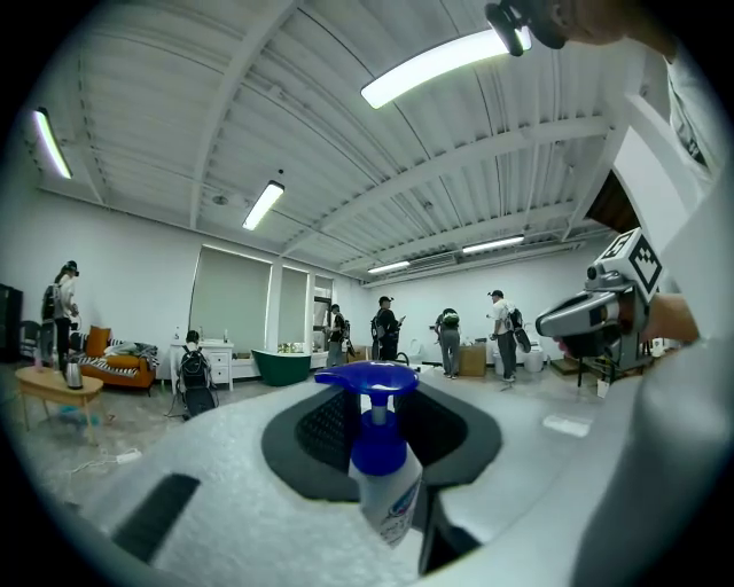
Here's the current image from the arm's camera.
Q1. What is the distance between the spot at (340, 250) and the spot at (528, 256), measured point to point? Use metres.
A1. 4.59 m

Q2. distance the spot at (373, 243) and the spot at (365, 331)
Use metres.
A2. 3.10 m

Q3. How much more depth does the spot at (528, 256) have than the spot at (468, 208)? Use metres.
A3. 0.80 m

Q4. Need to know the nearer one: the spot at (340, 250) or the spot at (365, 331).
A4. the spot at (340, 250)

